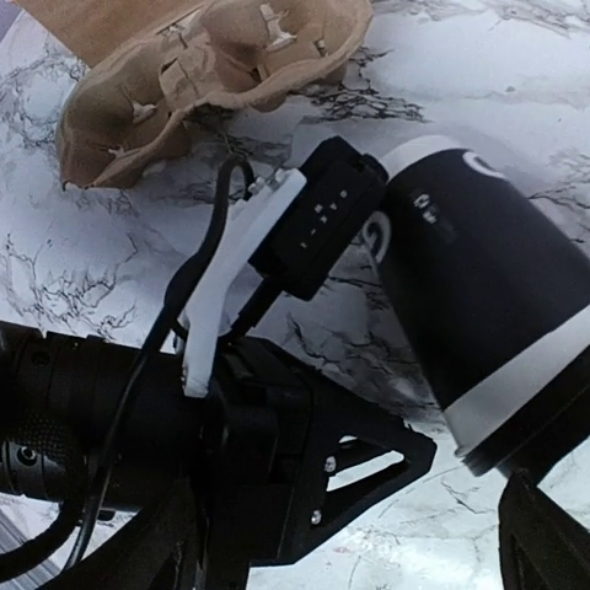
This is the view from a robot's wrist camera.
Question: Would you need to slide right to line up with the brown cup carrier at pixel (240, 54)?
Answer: no

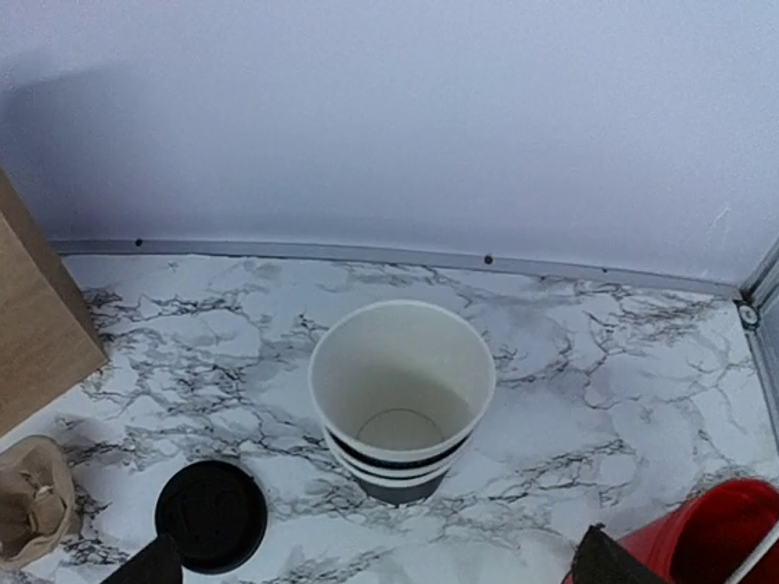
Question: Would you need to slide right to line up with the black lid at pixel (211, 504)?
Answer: no

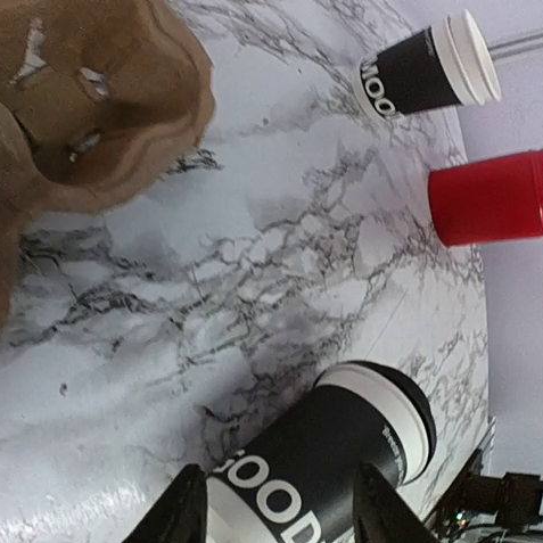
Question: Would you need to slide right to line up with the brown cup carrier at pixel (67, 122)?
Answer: no

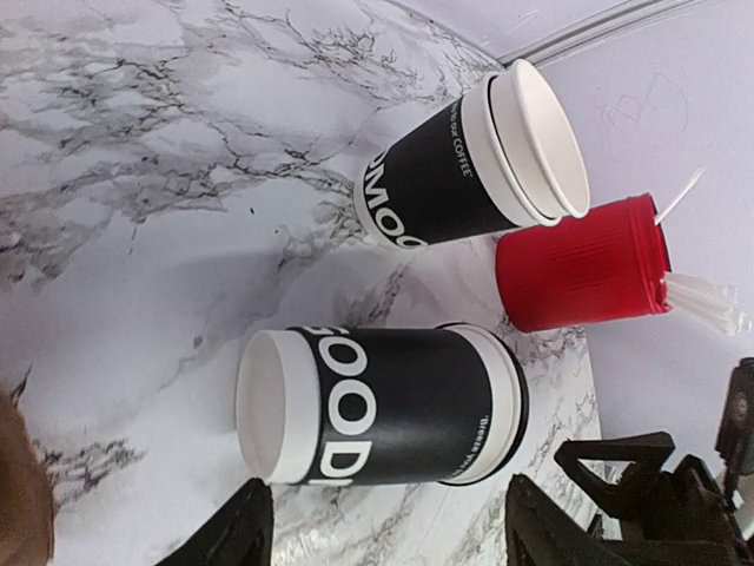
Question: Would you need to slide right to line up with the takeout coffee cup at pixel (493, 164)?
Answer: yes

